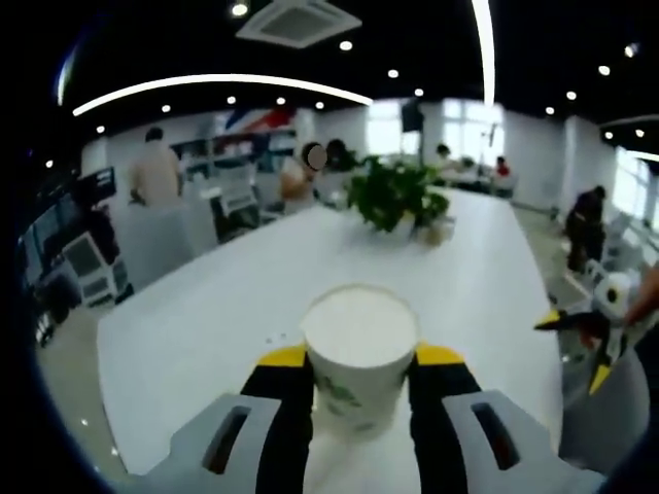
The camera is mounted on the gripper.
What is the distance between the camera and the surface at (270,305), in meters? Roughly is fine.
Around 0.51 m.

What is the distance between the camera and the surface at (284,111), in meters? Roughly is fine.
Around 4.89 m.

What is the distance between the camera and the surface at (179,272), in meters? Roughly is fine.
Around 0.65 m.

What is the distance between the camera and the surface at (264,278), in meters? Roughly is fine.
Around 0.62 m.

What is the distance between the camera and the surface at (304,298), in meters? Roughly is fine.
Around 0.54 m.

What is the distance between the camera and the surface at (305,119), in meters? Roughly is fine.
Around 5.46 m.

